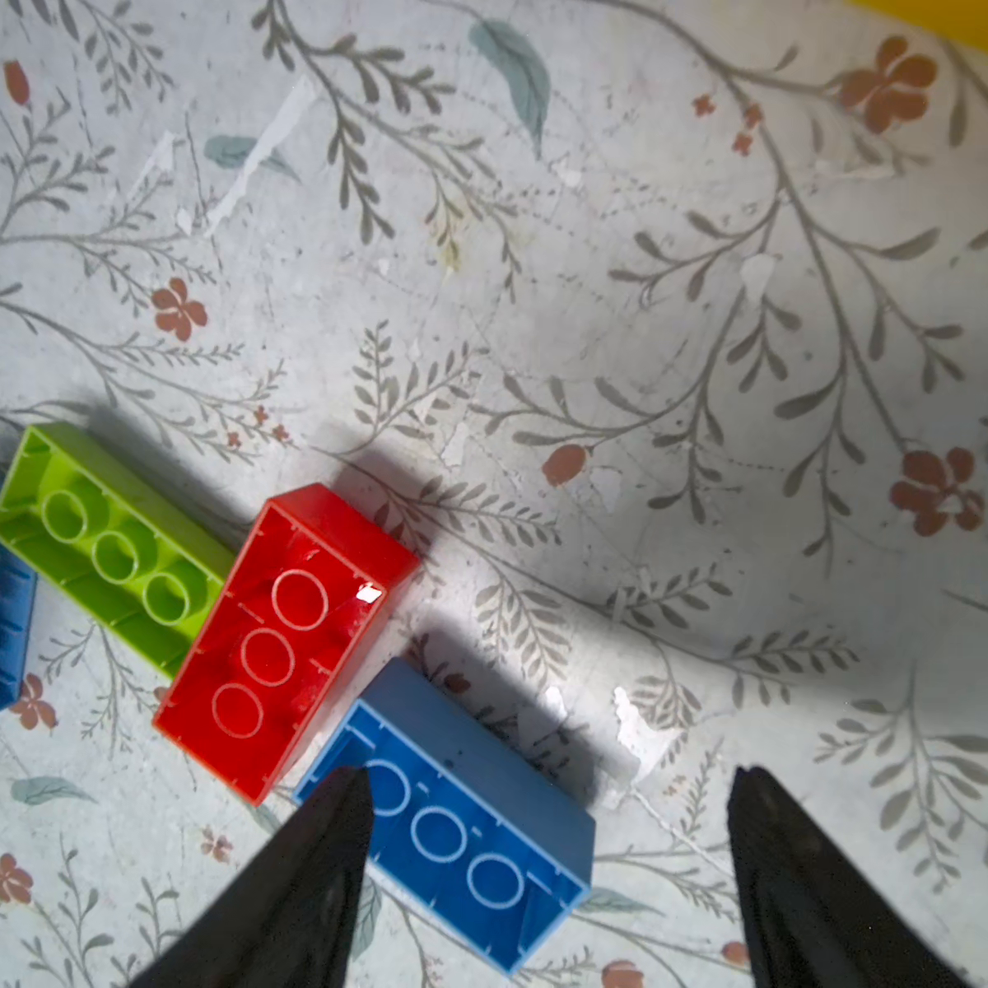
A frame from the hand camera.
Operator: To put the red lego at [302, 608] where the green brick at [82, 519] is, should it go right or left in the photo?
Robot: left
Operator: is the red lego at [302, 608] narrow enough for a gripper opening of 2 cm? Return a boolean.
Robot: False
